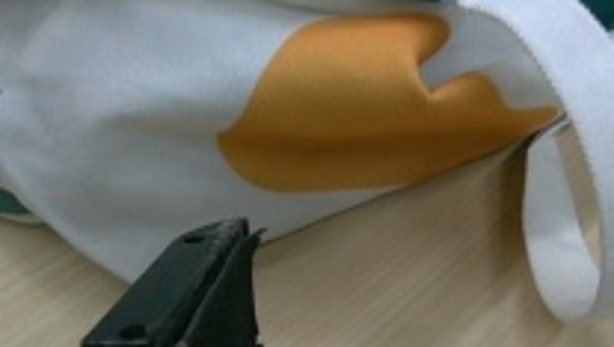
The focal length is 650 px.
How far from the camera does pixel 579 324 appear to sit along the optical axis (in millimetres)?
191

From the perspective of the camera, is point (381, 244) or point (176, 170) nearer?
point (176, 170)

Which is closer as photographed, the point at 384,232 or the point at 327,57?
the point at 327,57

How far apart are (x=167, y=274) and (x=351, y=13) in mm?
104

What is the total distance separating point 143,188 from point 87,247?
25 mm

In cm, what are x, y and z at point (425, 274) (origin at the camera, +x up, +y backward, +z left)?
(-3.3, -20.5, -3.9)

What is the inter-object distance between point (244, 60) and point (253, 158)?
2.9 cm

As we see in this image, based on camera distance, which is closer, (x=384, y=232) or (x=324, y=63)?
(x=324, y=63)

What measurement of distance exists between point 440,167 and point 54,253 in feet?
0.417

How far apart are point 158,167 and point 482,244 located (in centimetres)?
10.8

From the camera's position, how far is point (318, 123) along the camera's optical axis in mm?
164

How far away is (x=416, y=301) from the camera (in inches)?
7.79

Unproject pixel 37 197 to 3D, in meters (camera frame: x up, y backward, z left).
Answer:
(-0.007, -0.179, 0.069)

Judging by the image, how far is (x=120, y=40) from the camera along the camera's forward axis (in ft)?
0.549

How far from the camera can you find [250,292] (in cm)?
10.4

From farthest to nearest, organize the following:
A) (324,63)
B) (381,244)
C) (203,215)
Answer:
(381,244) → (203,215) → (324,63)

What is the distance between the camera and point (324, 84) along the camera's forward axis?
157 millimetres

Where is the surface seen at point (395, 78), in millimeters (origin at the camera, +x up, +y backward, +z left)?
(23, -154, -22)

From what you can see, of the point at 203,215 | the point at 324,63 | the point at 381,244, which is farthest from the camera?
the point at 381,244

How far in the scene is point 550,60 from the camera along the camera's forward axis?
133mm

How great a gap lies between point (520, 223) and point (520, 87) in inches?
2.54

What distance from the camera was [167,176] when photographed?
0.175 metres

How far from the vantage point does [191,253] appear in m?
0.090
